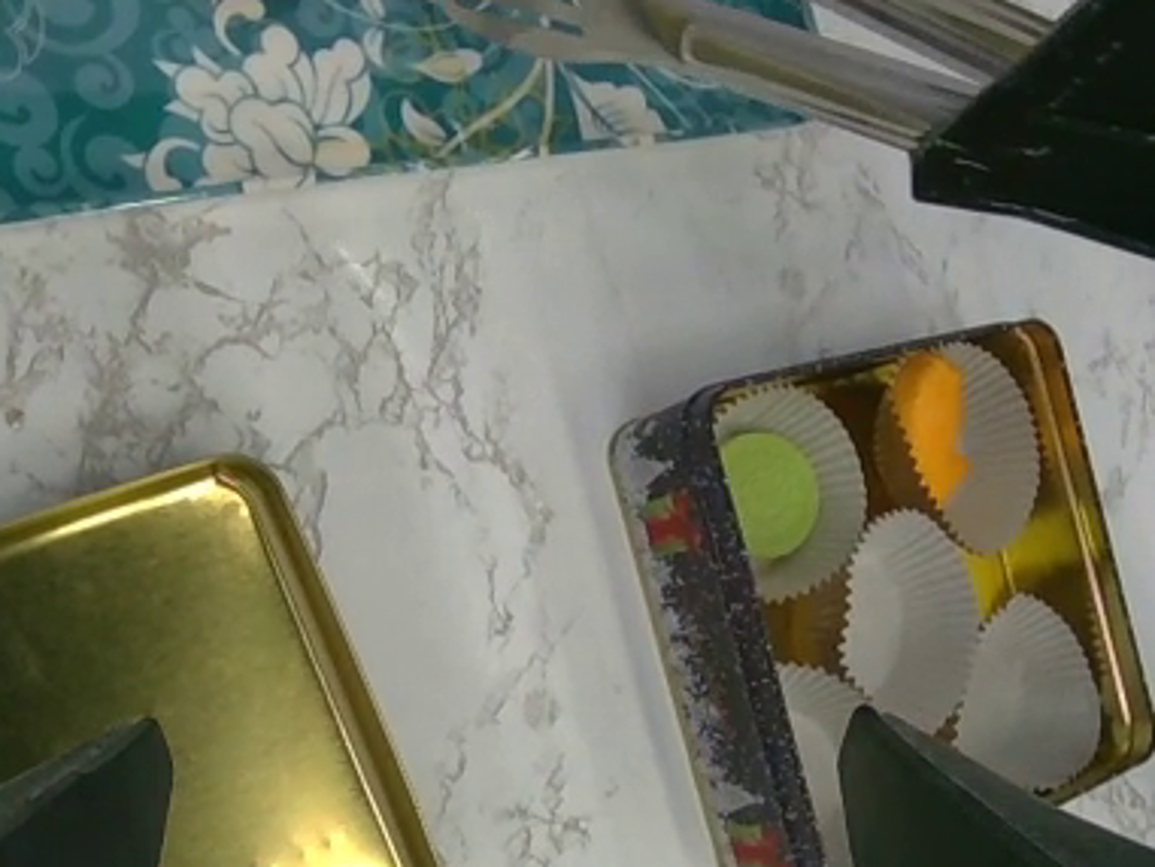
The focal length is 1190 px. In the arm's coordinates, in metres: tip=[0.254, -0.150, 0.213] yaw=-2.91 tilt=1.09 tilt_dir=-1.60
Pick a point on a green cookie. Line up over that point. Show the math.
Green cookie: pixel (774, 483)
Going straight down, the gripper lands at: (186, 766)
Gap right in the picture: about 0.193 m
Gap up in the picture: about 0.097 m
Picture right, in the arm's axes = (cos(yaw), sin(yaw)) = (cos(-2.91), sin(-2.91)) = (-0.973, -0.230)
Picture up, in the arm's axes = (-sin(yaw), cos(yaw)) = (0.230, -0.973)
Move = gap right * picture right + gap up * picture up = 0.193 * (-0.973, -0.230) + 0.097 * (0.230, -0.973) = (-0.165, -0.139) m
Target = tip + move = (0.254, -0.150) + (-0.165, -0.139) = (0.089, -0.289) m
Length of the move = sqrt((-0.165)^2 + (-0.139)^2) = 0.216 m
Lined up to begin with (within 0.02 m)? 0.216 >= 0.02, so no
